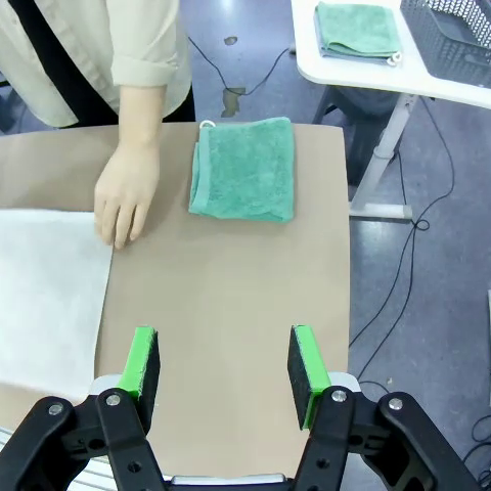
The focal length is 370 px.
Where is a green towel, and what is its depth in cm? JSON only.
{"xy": [243, 163], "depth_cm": 60.3}
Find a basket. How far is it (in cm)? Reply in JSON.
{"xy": [466, 45], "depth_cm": 52.9}
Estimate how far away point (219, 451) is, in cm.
48.4
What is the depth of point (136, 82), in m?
0.470
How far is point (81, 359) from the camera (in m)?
0.553
